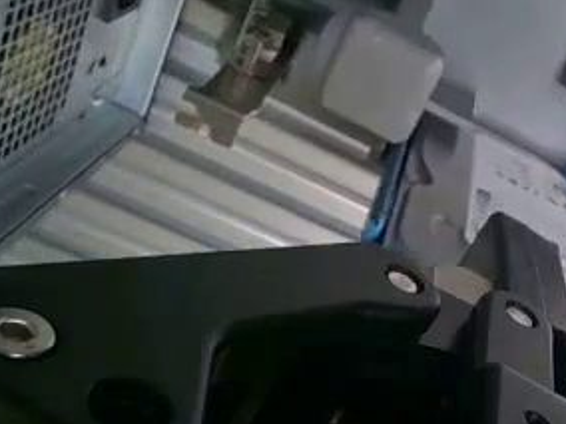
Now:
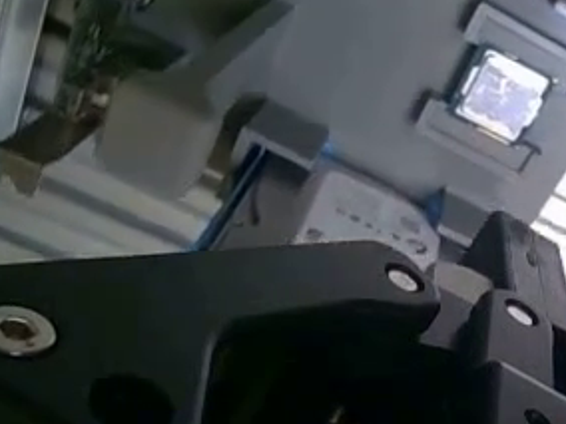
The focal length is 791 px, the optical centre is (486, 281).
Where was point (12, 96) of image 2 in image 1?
[149, 62]
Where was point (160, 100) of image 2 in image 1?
[395, 37]
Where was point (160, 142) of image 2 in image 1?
[391, 82]
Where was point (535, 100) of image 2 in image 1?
out of view
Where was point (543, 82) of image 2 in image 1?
out of view
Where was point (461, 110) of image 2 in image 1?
out of view
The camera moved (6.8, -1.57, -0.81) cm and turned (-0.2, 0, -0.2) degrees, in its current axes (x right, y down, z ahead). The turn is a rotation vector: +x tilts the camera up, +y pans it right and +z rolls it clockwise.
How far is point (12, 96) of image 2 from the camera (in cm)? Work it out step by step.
Same point in image 1: (149, 62)
Lens distortion: too large to triangulate
Estimated depth ≈ 36.0 cm
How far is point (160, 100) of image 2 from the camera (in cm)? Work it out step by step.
Same point in image 1: (395, 37)
Lens distortion: small
With the camera's turn undone = (395, 37) rotated by (0.2, 0, 0.2) degrees = (396, 34)
Disparity in x = 396 - 160 = 236 px
Pixels from centre = 396 - 486 = -90 px
Depth = (focal length × move right - pixels from centre × move ahead) / disparity = (791 × 6.8 - (-90) × (-0.81)) / 236 = (5378.8 - 72.9) / 236 = 5305.9 / 236 = 22.5 cm
